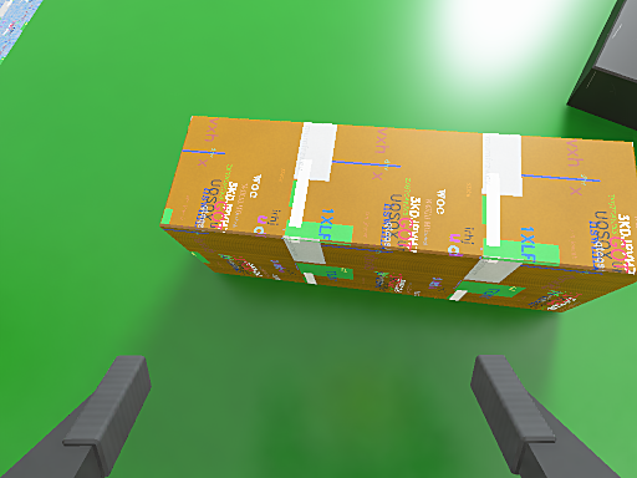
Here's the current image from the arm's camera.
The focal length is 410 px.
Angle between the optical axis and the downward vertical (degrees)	21 deg
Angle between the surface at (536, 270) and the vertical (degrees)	1 deg
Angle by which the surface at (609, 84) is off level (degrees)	90 deg
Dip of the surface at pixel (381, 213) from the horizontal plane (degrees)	0 deg
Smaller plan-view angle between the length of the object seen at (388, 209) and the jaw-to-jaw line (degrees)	8 deg
